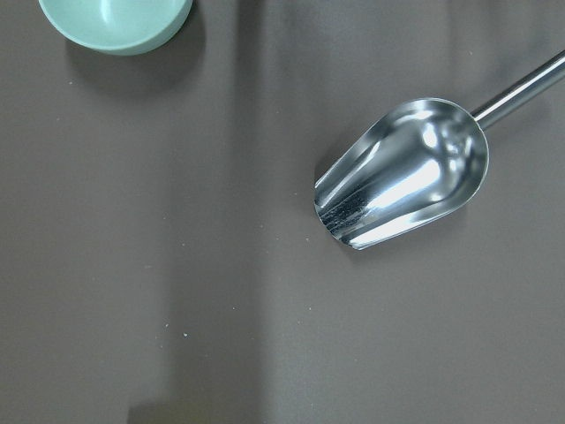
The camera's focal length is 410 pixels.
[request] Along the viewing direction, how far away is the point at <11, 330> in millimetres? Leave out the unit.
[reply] 385
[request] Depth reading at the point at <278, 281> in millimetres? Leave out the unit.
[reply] 376
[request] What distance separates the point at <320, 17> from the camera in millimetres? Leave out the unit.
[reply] 380
